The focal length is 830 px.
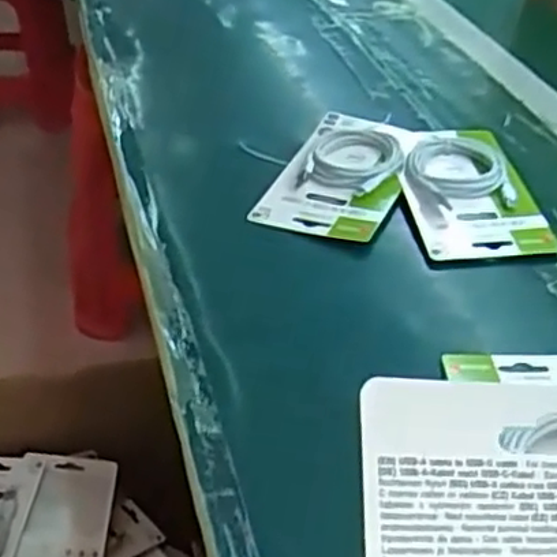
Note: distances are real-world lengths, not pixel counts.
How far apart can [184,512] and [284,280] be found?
15.70 inches

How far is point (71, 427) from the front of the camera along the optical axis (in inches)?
35.59

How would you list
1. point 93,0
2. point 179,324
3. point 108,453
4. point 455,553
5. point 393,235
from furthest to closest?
1. point 93,0
2. point 108,453
3. point 393,235
4. point 179,324
5. point 455,553

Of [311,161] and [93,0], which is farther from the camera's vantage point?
[93,0]

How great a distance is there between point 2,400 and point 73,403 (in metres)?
0.078

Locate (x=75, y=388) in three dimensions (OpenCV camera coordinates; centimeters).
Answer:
(-21.3, 11.5, 87.6)

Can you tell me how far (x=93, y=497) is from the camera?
893mm

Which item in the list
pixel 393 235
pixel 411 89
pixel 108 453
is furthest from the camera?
pixel 108 453

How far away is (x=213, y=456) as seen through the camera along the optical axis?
1.479ft

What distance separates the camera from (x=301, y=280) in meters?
0.640

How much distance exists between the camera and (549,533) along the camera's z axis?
0.193m

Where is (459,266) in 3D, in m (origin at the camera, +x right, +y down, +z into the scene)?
(0.131, -0.008, 0.599)

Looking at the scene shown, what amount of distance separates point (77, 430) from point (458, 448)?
766 mm

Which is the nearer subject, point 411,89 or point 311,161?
point 311,161

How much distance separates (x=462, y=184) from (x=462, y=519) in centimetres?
49.8

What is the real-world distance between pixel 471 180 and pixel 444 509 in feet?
1.640

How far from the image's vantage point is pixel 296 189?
671mm

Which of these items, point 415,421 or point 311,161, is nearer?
point 415,421

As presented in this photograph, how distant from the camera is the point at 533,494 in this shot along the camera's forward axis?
195 mm

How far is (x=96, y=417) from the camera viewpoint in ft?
2.923

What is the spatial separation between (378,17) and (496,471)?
918mm

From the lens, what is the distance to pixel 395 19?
40.41 inches

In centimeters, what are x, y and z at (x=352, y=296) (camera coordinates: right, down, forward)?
(5.6, 1.4, 62.6)
